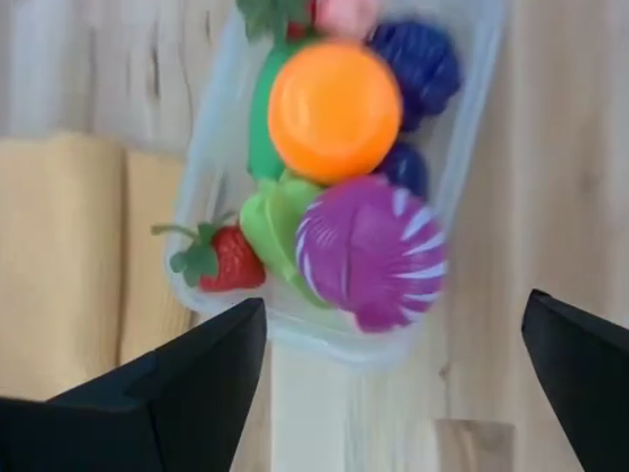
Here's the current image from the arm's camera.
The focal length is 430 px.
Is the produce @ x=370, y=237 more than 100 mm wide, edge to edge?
nope
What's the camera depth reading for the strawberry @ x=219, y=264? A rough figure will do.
Roughly 186 mm.
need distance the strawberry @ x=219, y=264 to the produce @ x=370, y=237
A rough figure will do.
About 80 mm apart.
